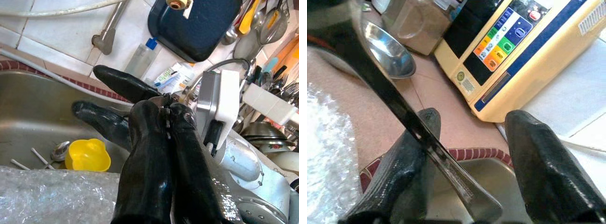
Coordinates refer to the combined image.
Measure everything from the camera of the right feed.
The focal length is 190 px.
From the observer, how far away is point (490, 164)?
34.3cm

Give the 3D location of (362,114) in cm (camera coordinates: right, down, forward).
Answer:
(-10.7, 0.5, 20.8)

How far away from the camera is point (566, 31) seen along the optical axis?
26.7 centimetres

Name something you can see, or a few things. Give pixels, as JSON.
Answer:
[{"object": "thin metal utensil", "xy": [447, 167]}]

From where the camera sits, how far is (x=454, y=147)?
10.84 inches

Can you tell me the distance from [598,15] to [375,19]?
0.43 m

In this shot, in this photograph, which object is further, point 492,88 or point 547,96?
point 547,96

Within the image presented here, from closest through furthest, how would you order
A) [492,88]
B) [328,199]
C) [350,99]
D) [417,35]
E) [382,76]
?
[382,76], [328,199], [350,99], [492,88], [417,35]

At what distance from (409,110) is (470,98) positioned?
29.7cm

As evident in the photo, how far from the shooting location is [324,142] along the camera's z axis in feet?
0.38

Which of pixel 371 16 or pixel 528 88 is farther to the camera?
pixel 371 16

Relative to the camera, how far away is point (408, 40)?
0.39m

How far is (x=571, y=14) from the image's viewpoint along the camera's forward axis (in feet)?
0.86

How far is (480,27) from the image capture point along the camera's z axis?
35.9 centimetres

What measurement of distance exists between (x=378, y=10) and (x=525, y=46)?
0.37 m

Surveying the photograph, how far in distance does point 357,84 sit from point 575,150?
412mm

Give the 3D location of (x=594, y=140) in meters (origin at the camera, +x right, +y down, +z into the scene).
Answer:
(0.269, 0.059, 0.357)

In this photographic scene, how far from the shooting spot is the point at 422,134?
0.217 ft
